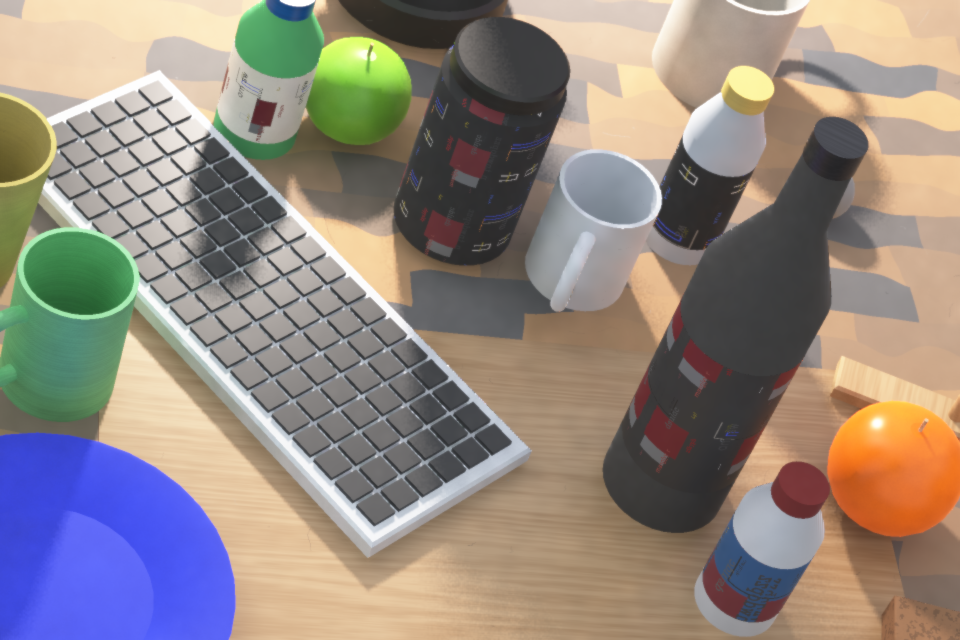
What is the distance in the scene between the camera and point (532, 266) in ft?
5.306

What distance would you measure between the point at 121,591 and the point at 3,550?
67mm

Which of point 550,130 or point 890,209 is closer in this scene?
point 550,130

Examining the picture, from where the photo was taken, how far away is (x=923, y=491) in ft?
4.948

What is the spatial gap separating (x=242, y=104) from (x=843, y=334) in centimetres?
41.7

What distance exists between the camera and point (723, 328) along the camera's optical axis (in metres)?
1.391

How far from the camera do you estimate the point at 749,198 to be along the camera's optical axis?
1725mm

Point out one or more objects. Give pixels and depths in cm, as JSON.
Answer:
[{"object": "mug", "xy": [584, 244], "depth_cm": 155.5}, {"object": "jar", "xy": [482, 140], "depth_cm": 152.5}]

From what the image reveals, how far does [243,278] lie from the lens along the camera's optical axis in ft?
5.044

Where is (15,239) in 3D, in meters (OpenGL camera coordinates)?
(-0.267, 0.046, -1.469)

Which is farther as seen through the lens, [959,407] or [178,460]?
[959,407]

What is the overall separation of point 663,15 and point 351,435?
490mm

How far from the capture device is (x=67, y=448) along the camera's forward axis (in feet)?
4.676

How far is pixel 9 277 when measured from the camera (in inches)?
59.43

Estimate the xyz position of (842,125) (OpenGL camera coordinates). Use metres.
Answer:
(0.189, 0.101, -1.330)

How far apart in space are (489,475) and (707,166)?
0.256 metres

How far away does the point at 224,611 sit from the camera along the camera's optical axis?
4.532 feet

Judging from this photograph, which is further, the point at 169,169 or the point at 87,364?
the point at 169,169
